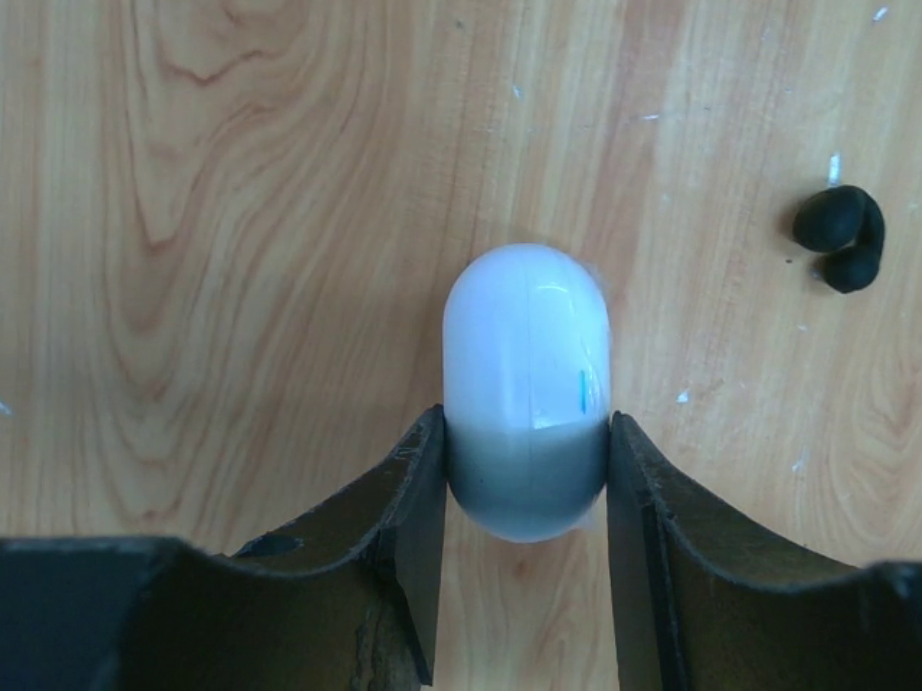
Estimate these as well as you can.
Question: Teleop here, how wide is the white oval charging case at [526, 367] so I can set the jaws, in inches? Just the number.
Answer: 1.4

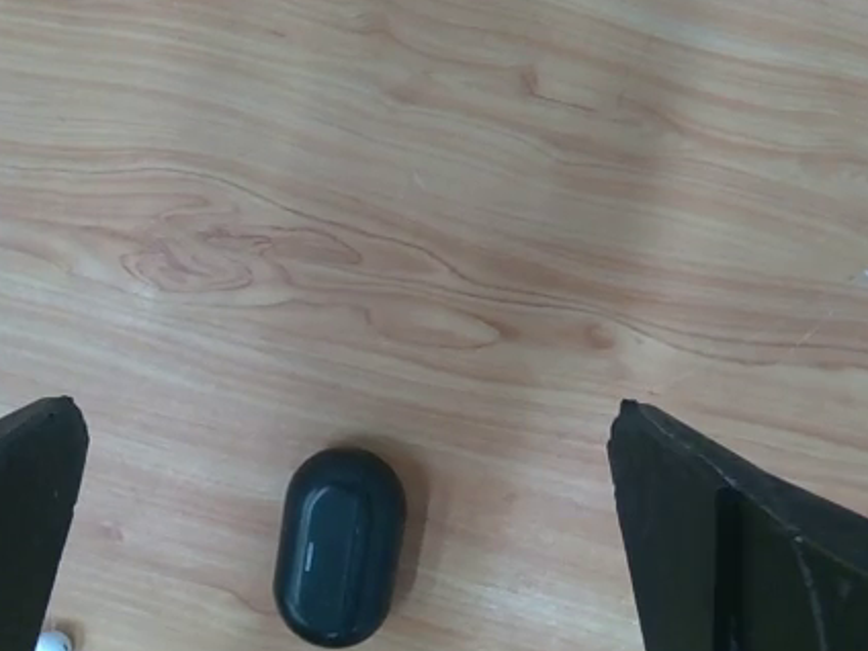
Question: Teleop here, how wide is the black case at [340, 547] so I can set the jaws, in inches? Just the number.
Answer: 1.5

